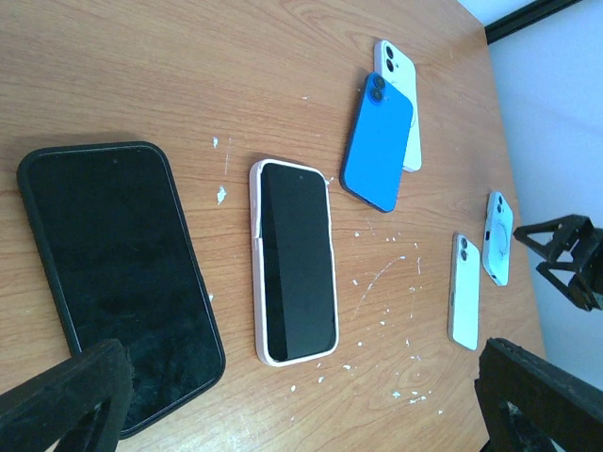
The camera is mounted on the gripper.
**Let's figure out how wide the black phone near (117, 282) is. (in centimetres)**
7.4 cm

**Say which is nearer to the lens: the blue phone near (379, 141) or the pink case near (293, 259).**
the pink case

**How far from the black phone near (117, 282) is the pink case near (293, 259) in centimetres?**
12.6 cm

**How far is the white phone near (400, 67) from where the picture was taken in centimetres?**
44.8 cm

